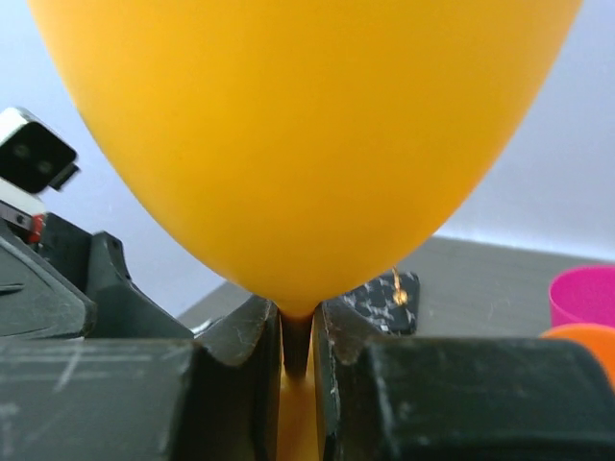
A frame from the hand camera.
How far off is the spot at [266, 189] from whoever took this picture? 62 millimetres from the camera.
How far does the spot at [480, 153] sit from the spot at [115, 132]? Estimated: 62 millimetres.
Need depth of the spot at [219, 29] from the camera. It's roughly 47 millimetres from the lens.
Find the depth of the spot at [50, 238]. Its depth is about 235 millimetres.
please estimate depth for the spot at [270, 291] Depth: 88 millimetres.
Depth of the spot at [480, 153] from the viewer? That's 65 millimetres.
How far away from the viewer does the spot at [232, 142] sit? That's 57 millimetres.
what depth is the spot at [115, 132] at It's roughly 62 millimetres from the lens.
